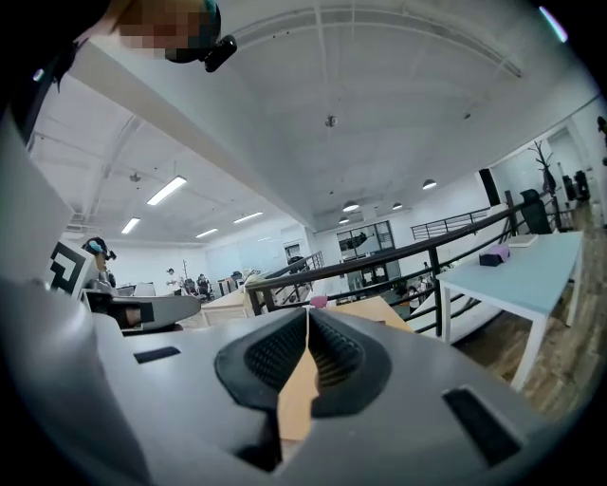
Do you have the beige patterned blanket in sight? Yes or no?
no
